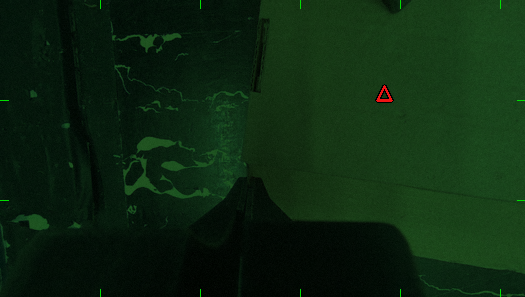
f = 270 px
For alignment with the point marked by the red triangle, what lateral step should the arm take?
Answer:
5.6 cm to the right
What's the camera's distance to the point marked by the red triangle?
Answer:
about 10.6 cm
